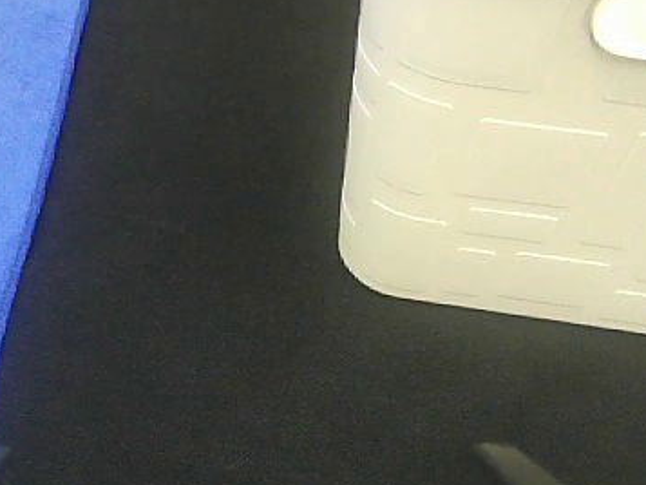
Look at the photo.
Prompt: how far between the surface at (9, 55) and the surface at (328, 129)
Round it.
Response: The distance separating the surface at (9, 55) and the surface at (328, 129) is roughly 0.20 metres.

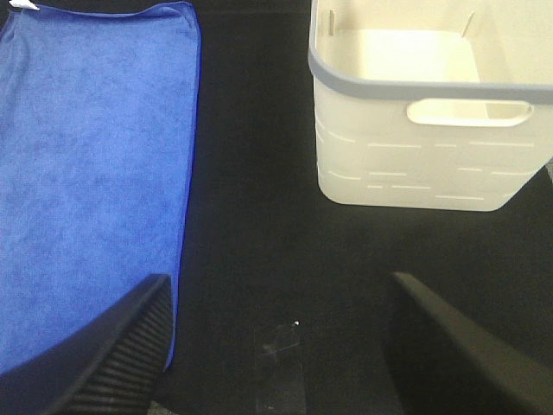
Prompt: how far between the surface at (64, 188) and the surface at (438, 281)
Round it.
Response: The distance separating the surface at (64, 188) and the surface at (438, 281) is roughly 0.44 metres.

